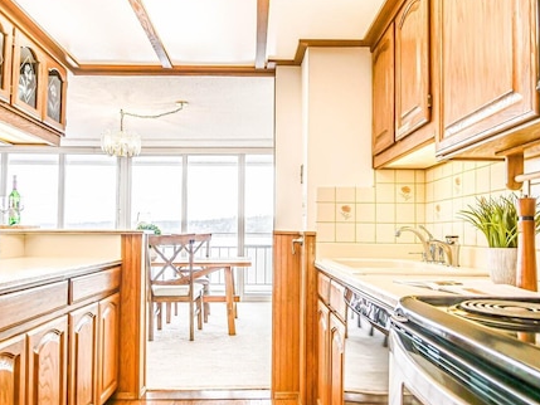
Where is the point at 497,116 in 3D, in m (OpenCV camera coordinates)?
(0.62, -0.23, 1.24)

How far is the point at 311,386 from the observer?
7.84 feet

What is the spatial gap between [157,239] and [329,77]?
2.30 metres

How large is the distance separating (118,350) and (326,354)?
126 cm

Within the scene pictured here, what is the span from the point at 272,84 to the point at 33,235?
2076mm

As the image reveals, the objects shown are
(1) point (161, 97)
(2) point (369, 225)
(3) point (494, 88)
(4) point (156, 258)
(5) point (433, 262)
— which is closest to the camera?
(3) point (494, 88)

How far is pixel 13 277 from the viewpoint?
1.44 metres

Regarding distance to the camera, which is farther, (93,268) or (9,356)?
(93,268)

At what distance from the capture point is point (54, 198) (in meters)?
6.10

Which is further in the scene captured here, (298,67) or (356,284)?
(298,67)

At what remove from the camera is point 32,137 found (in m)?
2.47

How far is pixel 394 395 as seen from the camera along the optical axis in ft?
3.30

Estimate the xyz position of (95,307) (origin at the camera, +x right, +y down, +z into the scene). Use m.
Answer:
(-0.88, 0.53, 2.17)

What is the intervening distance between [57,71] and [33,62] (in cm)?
30

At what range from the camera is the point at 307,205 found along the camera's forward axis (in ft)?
8.38

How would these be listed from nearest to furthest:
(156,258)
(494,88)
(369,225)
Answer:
(494,88), (369,225), (156,258)

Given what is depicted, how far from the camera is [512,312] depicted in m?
0.84

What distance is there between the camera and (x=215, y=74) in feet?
9.96

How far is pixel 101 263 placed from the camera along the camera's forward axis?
2.25m

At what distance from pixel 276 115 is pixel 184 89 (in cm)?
126

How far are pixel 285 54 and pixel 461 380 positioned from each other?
241 cm

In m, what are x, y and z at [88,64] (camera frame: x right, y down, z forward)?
(-1.19, -0.90, 2.90)

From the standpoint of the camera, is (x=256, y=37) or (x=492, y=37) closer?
(x=492, y=37)
